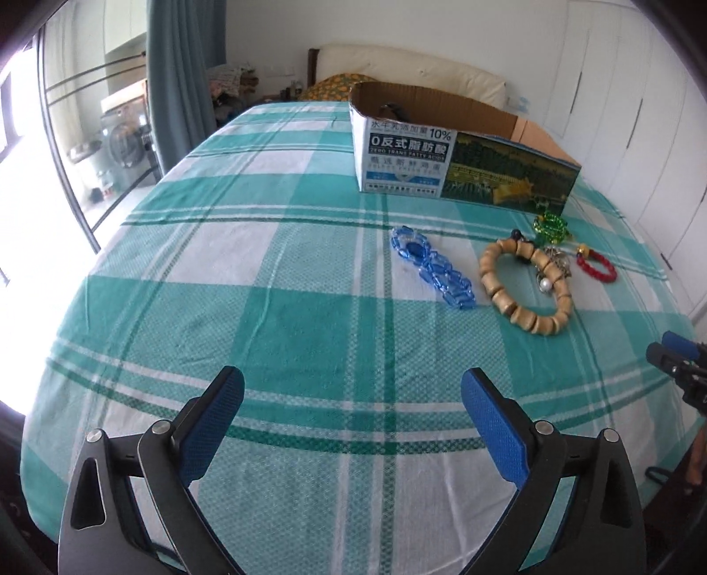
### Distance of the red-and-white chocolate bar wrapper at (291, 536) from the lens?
not in this picture

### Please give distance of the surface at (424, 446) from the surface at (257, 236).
19.1 centimetres

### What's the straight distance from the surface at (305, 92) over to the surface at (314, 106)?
157.6 centimetres

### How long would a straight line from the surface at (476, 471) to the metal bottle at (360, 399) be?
no metal bottle in view

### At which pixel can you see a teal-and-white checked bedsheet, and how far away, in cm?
(273, 319), 16.1 centimetres

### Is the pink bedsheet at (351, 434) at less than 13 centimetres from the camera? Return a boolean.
no pink bedsheet in this image

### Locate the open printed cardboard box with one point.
(441, 151)

